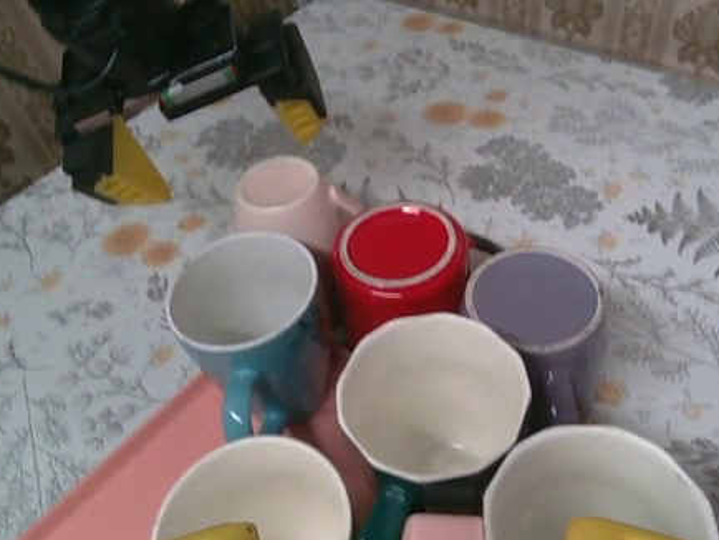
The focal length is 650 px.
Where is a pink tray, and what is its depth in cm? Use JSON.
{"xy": [98, 524], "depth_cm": 37.3}
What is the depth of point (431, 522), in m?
0.256
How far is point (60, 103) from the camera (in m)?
0.357
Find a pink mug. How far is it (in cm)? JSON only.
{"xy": [570, 471], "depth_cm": 27.2}
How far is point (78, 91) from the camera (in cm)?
33.4
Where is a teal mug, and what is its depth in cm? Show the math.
Pixel: (246, 312)
Edges: (216, 242), (305, 418)
Apparent span = √((305 − 216)² + (418 − 242)²) = 197 px
Actual span ≈ 11.5 cm
Distance from the camera = focal length × actual span ÷ apparent span = 650 × 11.5 ÷ 197 = 37.9 cm
